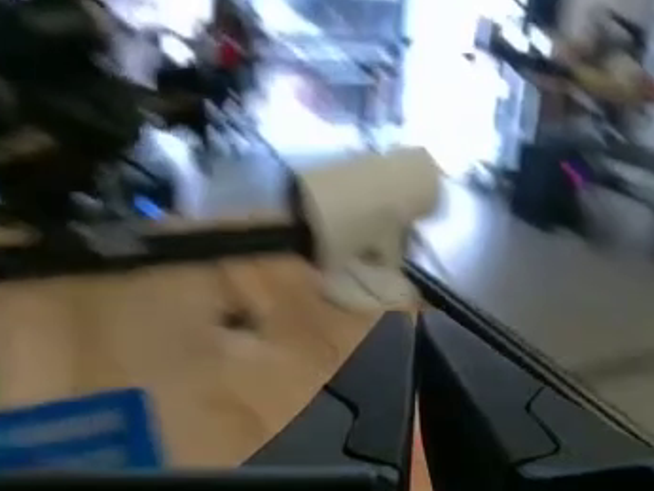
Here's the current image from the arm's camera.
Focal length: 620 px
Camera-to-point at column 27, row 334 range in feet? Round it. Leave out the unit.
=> 2
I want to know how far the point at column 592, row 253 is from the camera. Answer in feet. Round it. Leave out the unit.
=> 11
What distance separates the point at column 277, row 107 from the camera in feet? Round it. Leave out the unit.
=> 13
